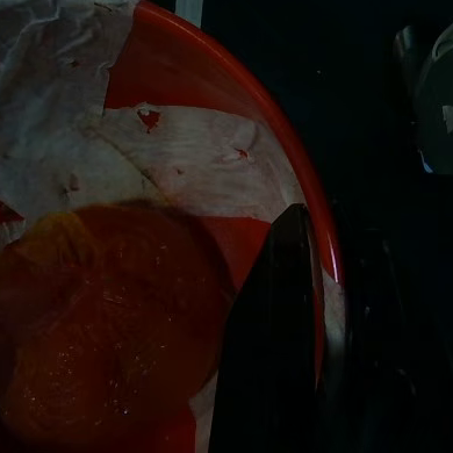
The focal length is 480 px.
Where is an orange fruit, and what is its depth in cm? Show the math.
Position in the image: (92, 314)
Opposite edges: (83, 208), (132, 430)
Span in the image = sqrt((132 - 83)^2 + (430 - 208)^2) = 227 px
Actual span: about 6.8 cm
Distance from the camera = focal length * actual span / span in the image = 480 * 6.8 / 227 = 14.4 cm
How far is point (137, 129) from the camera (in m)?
0.137
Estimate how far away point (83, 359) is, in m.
0.130
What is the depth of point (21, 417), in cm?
13.3
